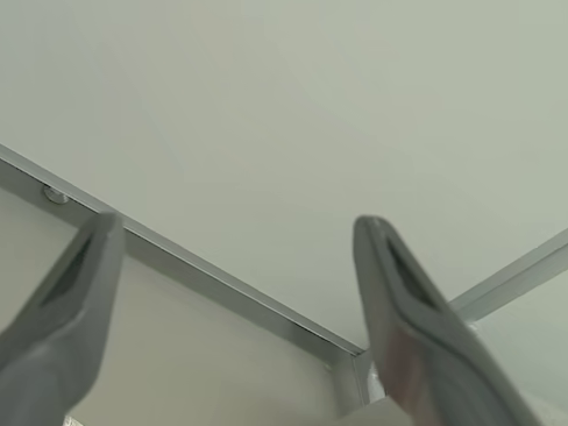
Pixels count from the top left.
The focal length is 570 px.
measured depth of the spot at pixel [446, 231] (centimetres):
80.7
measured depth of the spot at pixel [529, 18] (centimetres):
61.2
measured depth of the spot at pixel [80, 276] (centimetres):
8.6
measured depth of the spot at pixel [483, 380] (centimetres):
7.4
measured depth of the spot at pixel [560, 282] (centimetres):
89.6
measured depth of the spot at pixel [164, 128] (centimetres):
65.7
